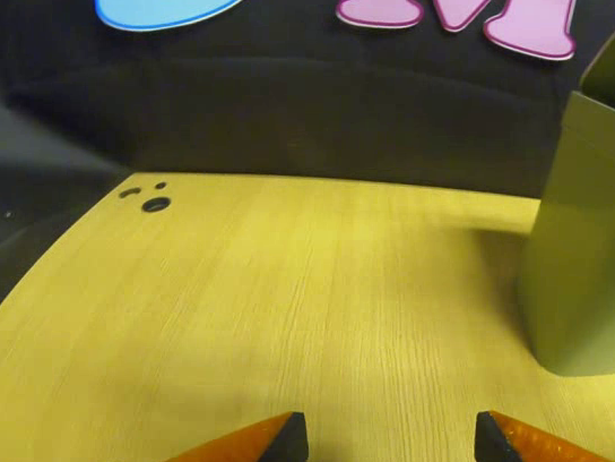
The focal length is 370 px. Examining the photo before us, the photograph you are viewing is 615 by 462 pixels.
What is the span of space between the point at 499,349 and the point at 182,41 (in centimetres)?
65.5

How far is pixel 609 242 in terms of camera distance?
21.1 cm

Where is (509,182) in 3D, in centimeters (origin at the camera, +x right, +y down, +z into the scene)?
(36.4, -10.8, 59.7)

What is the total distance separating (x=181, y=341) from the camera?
364 mm

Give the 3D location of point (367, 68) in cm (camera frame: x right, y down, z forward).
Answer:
(7.5, -27.7, 49.6)

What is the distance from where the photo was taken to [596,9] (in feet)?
1.06

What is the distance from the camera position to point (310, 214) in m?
0.59

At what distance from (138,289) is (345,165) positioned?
1.339 ft

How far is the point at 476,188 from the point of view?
0.62 meters

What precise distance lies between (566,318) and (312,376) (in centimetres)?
25.0

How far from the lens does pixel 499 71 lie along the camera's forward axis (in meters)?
0.45

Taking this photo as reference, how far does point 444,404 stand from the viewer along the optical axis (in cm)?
28.2

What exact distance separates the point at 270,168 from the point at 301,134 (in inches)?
3.93

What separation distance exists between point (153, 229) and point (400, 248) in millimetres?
389

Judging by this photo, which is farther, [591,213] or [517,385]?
[517,385]

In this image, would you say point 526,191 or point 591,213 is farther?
point 526,191

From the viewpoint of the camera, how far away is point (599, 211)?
0.734 ft

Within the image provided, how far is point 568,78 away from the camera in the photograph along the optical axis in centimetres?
42.0

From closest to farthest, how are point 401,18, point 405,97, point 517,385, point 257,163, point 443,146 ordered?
point 517,385
point 401,18
point 405,97
point 443,146
point 257,163

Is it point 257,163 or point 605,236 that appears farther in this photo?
point 257,163

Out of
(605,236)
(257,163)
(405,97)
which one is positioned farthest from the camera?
(257,163)

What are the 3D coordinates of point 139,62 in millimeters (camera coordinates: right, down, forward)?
(-307, -319, 512)

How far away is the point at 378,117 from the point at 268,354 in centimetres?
43.0
